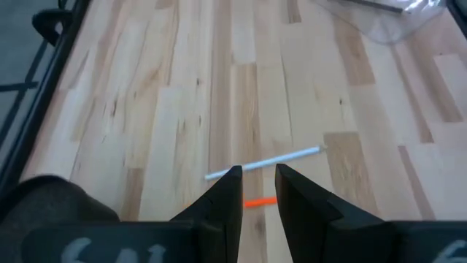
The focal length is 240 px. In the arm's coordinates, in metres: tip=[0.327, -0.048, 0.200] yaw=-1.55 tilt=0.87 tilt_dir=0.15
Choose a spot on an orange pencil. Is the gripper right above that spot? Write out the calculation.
Orange pencil: at (266, 201)
Going straight down, the gripper lands at: (271, 231)
Error right in the picture ≈ -0.003 m
Error up in the picture ≈ 0.036 m
Picture right, in the arm's axes = (cos(yaw), sin(yaw)) = (cos(-1.55), sin(-1.55)) = (0.021, -1.000)
Picture up, in the arm's axes = (-sin(yaw), cos(yaw)) = (1.000, 0.021)
Move = error right × picture right + error up × picture up = -0.003 × (0.021, -1.000) + 0.036 × (1.000, 0.021) = (0.036, 0.004) m
Target = tip + move = (0.327, -0.048) + (0.036, 0.004) = (0.363, -0.044) m
Length of the move = √(0.036² + 0.004²) = 0.036 m
Lined up (within 0.02 m)? 0.036 ≥ 0.02, so no
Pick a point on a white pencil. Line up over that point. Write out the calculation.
White pencil: at (311, 150)
Going straight down, the gripper lands at: (271, 231)
Error right in the picture ≈ 0.063 m
Error up in the picture ≈ 0.101 m
Picture right, in the arm's axes = (cos(yaw), sin(yaw)) = (cos(-1.55), sin(-1.55)) = (0.021, -1.000)
Picture up, in the arm's axes = (-sin(yaw), cos(yaw)) = (1.000, 0.021)
Move = error right × picture right + error up × picture up = 0.063 × (0.021, -1.000) + 0.101 × (1.000, 0.021) = (0.102, -0.061) m
Target = tip + move = (0.327, -0.048) + (0.102, -0.061) = (0.429, -0.109) m
Length of the move = √(0.102² + (-0.061)²) = 0.119 m
Lined up before the move (within 0.02 m)? 0.119 ≥ 0.02, so no
